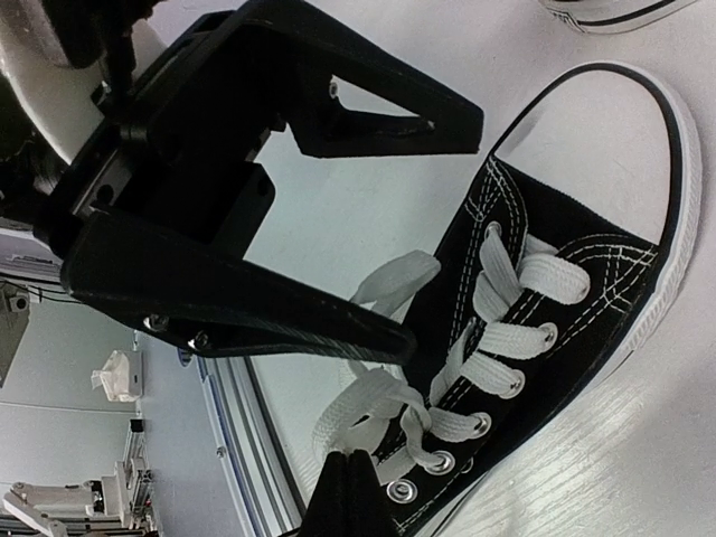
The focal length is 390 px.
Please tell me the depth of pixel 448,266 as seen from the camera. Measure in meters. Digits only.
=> 0.145
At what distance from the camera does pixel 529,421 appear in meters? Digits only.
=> 0.109
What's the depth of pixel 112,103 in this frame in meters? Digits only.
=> 0.095
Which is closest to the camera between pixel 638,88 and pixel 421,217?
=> pixel 638,88
